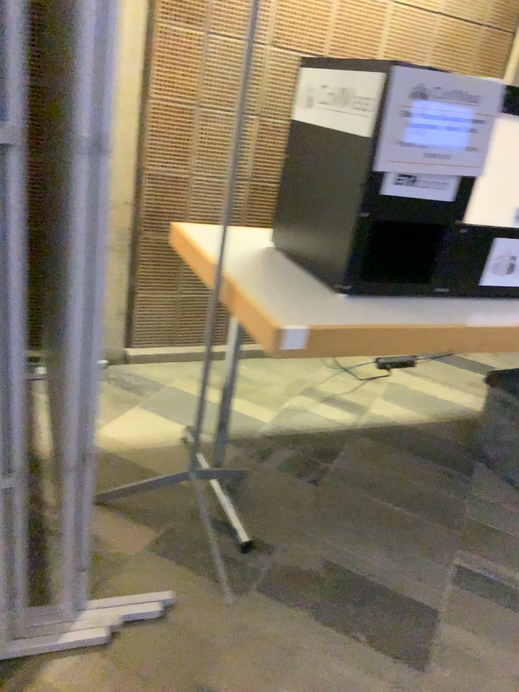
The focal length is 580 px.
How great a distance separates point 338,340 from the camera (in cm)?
123

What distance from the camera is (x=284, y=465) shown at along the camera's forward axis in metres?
2.00

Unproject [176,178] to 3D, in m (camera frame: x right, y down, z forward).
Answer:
(-0.33, -0.64, 2.30)

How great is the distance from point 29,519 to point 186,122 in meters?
1.51

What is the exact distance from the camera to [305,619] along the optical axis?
141 cm

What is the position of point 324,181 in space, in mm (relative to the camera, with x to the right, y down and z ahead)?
(155, -371, 1359)

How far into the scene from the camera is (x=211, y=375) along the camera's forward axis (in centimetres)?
239

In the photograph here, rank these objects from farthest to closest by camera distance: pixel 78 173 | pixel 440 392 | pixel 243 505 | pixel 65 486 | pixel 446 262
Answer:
pixel 440 392
pixel 243 505
pixel 446 262
pixel 65 486
pixel 78 173

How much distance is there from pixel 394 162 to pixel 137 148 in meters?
1.21

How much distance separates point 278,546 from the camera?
1635 millimetres

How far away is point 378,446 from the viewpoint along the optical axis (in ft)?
7.25

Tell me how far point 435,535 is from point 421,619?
1.17 feet

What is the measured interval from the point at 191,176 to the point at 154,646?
5.54ft

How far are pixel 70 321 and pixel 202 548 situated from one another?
822 millimetres

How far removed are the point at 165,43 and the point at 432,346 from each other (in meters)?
1.45

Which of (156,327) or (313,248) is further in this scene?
(156,327)

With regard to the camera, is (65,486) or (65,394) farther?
(65,486)

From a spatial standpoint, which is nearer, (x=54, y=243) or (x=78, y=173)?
(x=78, y=173)

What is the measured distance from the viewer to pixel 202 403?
5.58 feet

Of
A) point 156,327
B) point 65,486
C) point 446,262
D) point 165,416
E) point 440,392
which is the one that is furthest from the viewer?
point 440,392

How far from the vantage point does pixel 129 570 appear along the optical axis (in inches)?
57.2

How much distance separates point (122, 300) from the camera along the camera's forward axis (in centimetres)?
238

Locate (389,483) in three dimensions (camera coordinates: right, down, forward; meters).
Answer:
(0.45, 0.50, 1.99)
